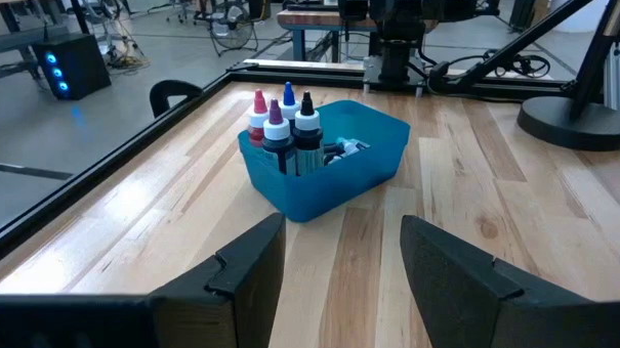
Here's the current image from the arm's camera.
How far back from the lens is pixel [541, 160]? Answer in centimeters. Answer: 45
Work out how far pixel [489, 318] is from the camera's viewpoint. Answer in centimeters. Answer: 6
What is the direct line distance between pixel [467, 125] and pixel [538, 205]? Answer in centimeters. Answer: 21
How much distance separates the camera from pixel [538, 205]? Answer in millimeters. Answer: 374
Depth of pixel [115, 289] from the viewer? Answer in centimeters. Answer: 29
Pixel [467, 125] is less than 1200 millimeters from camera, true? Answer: Yes
